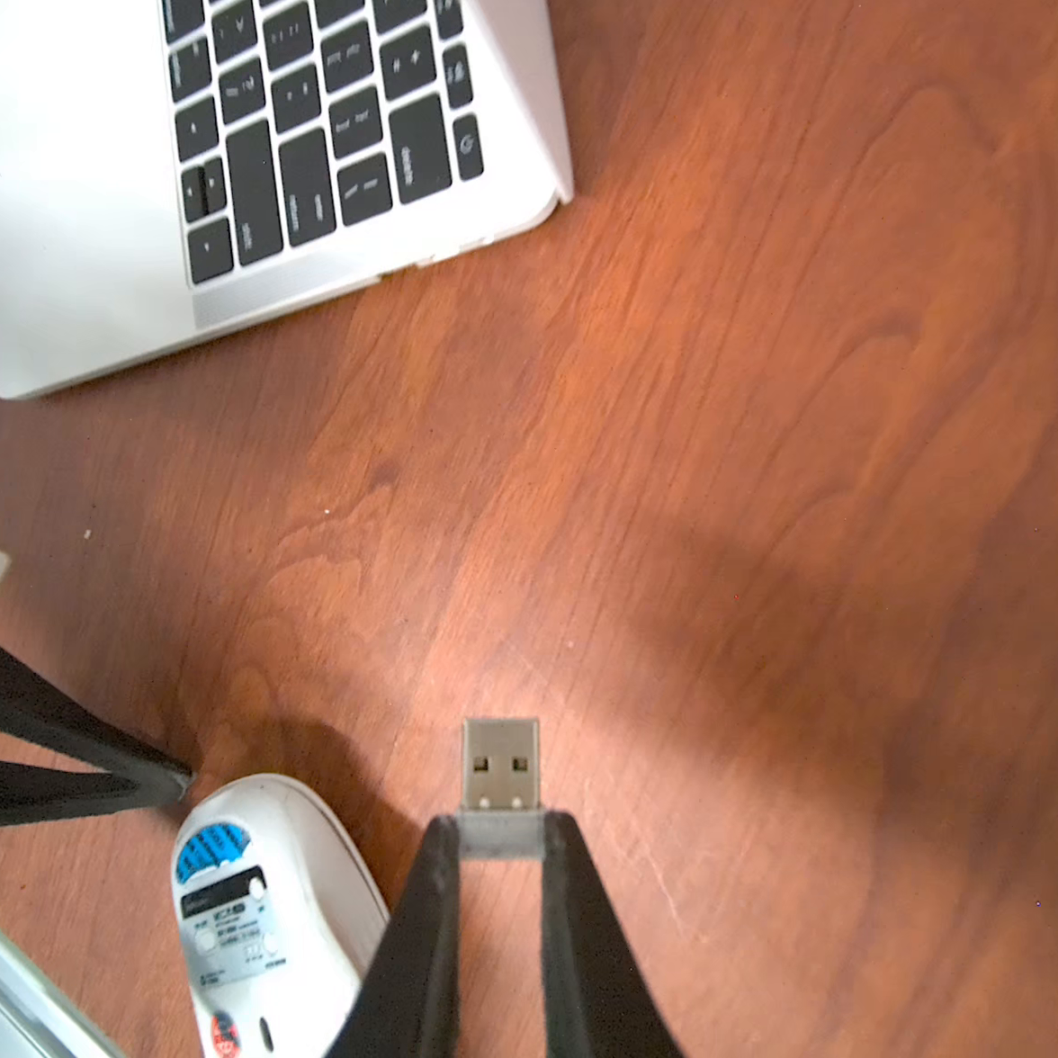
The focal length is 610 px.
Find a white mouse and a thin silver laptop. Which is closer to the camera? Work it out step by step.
White mouse: pixel (282, 910), depth ~ 15.3 cm
Thin silver laptop: pixel (240, 145), depth ~ 19.3 cm
Compare the depths: 15.3 < 19.3
Answer: white mouse
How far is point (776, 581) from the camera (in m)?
0.147
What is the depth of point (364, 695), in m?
0.181
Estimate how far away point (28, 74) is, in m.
0.227
